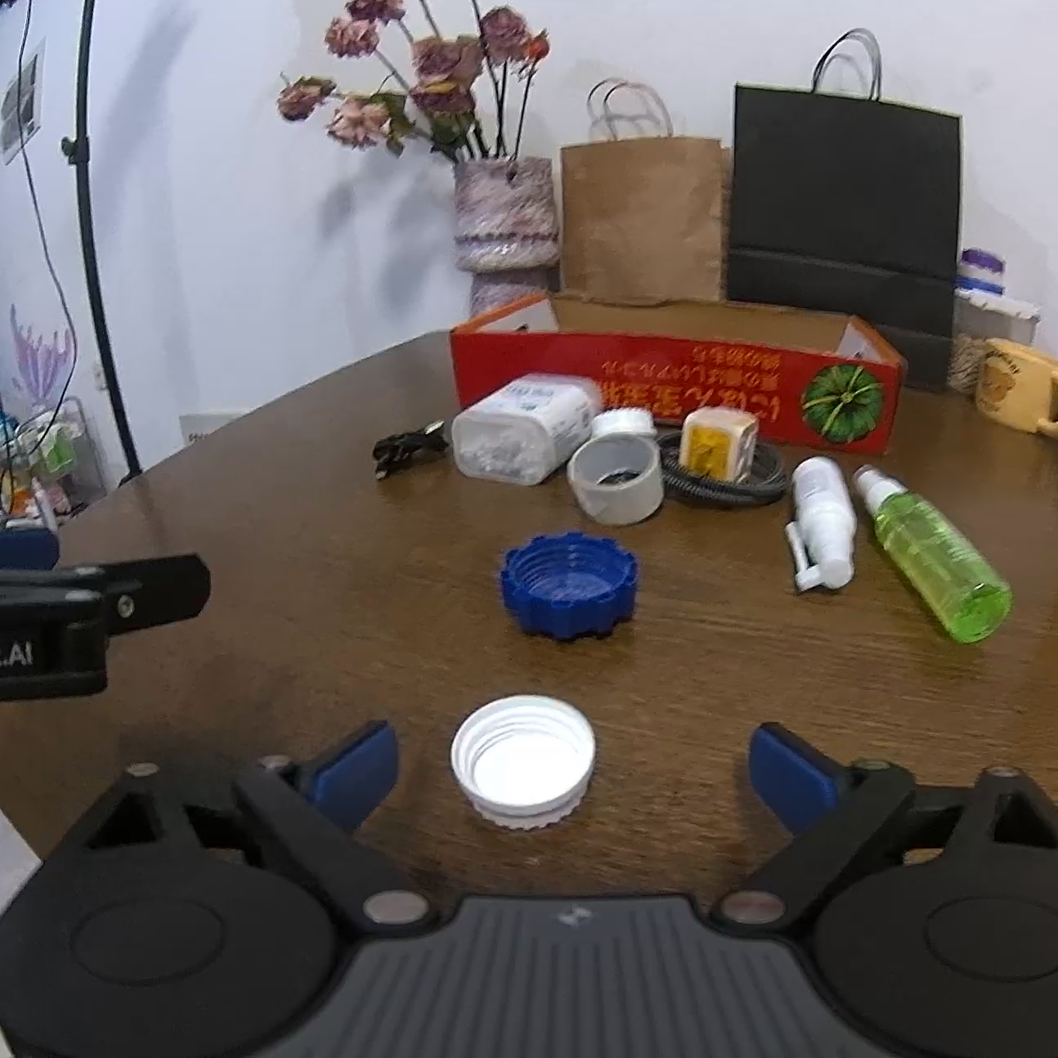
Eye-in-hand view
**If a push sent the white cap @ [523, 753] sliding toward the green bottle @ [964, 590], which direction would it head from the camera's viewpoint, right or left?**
right

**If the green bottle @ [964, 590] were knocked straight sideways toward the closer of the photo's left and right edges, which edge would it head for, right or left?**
right

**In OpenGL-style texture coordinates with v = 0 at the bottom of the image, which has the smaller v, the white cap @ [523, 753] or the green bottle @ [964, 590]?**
the white cap

